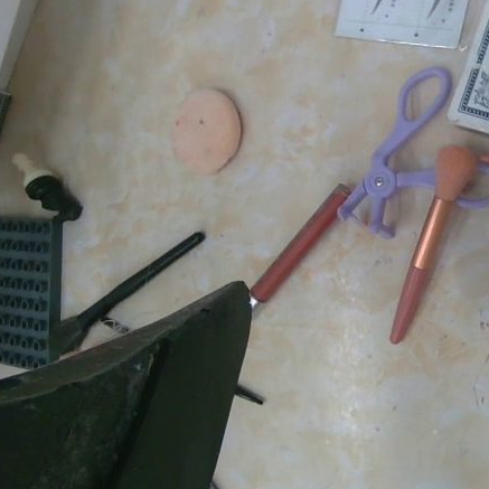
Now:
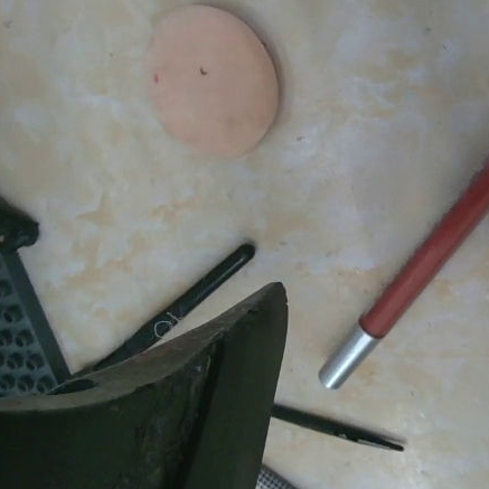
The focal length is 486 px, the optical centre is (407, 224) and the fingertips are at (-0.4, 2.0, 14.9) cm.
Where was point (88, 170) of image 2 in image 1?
[125, 176]
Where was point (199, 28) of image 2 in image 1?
[206, 99]
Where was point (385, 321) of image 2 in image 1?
[265, 291]
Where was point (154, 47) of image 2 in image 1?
[182, 107]
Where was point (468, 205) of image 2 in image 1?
[320, 214]
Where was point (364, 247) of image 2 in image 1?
[266, 242]
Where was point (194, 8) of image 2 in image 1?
[207, 89]
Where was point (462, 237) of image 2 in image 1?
[317, 237]
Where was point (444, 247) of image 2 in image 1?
[305, 242]
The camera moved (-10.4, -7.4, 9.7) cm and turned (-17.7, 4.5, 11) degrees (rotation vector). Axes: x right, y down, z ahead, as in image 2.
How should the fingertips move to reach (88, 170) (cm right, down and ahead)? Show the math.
Match in image 1: (125, 176)
Lens distortion: small
With the camera's turn undone = (125, 176) rotated by (17.7, -4.5, -11) degrees = (30, 76)
Shift in y = 76 - 170 = -94 px
Pixels from centre = 76 - 224 = -148 px
Depth = (focal length * move down - pixels from centre * move ahead) / shift = (486 * (-7.4) - (-148) * 9.7) / (-94) = (-3596.4 - (-1435.6)) / (-94) = -2160.8 / (-94) = 23.0 cm
Right of the camera ≈ -15.3 cm
Down from the camera ≈ -2.6 cm
Offset = (right, down, depth) - fingertips = (-15.3, -2.6, 23.0) - (-0.4, 2.0, 14.9) = (-14.9, -4.6, 8.1) cm
Would closing now pinch that exact spot? no
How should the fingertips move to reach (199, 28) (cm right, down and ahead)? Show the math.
Match in image 1: (206, 99)
Lens distortion: small
With the camera's turn undone = (206, 99) rotated by (17.7, -4.5, -11) degrees = (89, -34)
Shift in x = 89 - 199 = -110 px
Pixels from centre = 89 - 407 = -318 px
Depth = (focal length * move right - pixels from centre * move ahead) / shift = (486 * (-10.4) - (-318) * 9.7) / (-110) = (-5054.4 - (-3084.6)) / (-110) = -1969.8 / (-110) = 17.9 cm
Right of the camera ≈ -7.8 cm
Down from the camera ≈ -7.3 cm
Offset = (right, down, depth) - fingertips = (-7.8, -7.3, 17.9) - (-0.4, 2.0, 14.9) = (-7.4, -9.3, 3.0) cm
Would closing now pinch that exact spot? no
